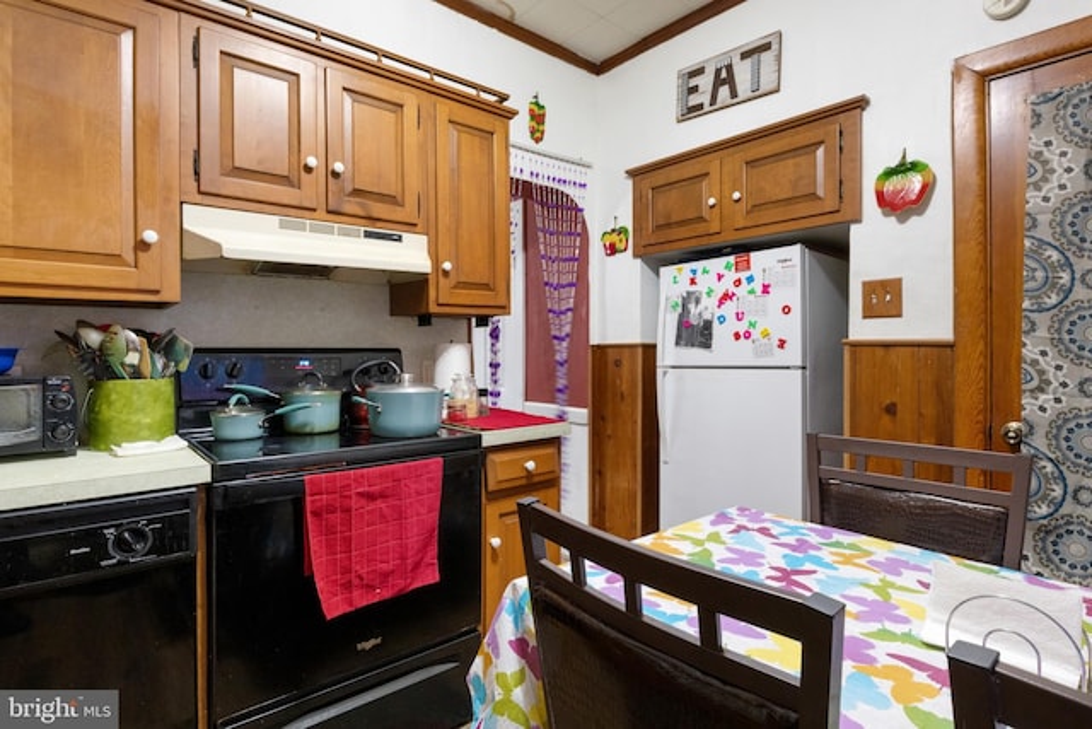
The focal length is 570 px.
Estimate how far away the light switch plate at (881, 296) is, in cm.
213.9
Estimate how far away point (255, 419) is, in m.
1.657
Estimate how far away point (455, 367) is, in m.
2.393
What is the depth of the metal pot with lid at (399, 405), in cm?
182.4
